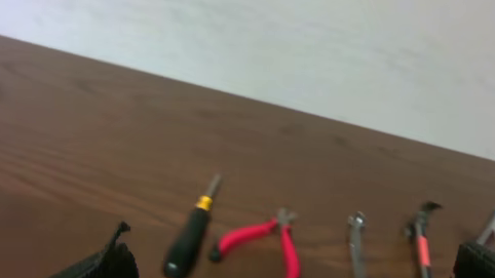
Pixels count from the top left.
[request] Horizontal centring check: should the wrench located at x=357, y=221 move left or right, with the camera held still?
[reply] left
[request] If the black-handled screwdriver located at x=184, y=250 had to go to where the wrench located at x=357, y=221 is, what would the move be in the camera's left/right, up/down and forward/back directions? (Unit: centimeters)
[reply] 16.6 to the right, 0.0 up, 11.3 forward
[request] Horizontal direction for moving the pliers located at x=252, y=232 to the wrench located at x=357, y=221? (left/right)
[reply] right
